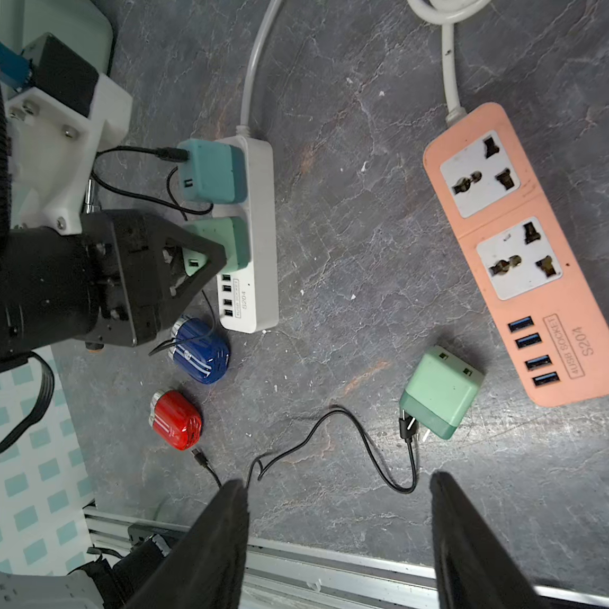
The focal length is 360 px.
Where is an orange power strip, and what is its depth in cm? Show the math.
Position in the image: (539, 298)
Edges: (455, 124), (586, 398)
Span in pixels = sqrt((586 - 455)^2 + (398 - 124)^2) = 304 px
Physical span ≈ 15.9 cm
Depth = focal length * physical span / span in pixels = 360 * 15.9 / 304 = 18.8 cm
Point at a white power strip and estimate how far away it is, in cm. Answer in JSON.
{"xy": [249, 287], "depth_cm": 32.7}
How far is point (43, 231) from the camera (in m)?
0.18
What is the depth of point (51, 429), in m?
0.72
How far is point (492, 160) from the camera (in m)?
0.20
